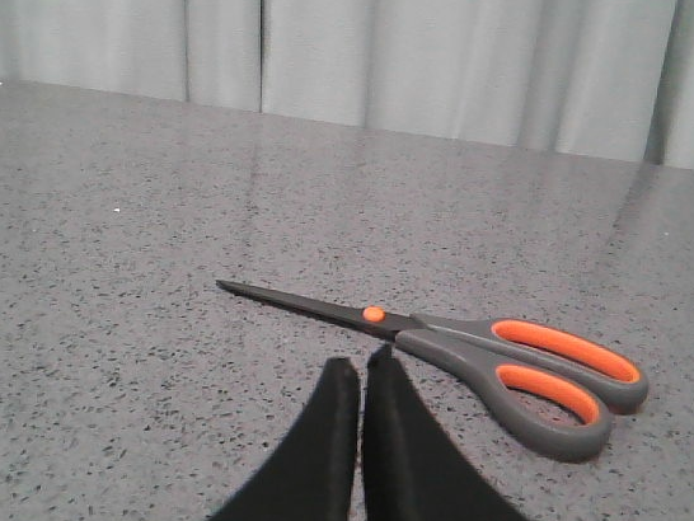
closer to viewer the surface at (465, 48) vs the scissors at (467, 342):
scissors at (467, 342)
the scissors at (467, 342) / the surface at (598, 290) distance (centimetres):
12
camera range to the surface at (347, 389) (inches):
4
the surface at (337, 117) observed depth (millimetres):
628
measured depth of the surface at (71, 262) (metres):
0.33
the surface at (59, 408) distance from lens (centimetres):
23
